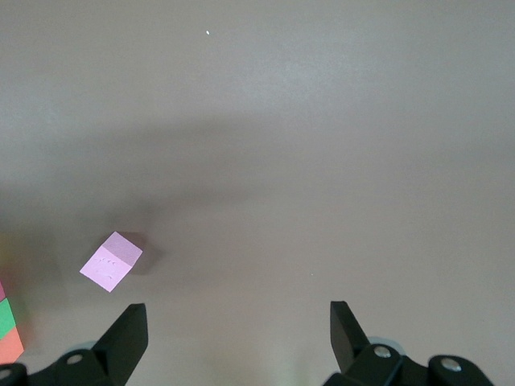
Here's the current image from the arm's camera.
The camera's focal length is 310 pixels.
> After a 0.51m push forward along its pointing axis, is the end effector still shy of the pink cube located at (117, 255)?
no
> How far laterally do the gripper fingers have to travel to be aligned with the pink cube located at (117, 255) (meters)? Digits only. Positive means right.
-0.216
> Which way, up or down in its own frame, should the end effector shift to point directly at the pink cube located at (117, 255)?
down
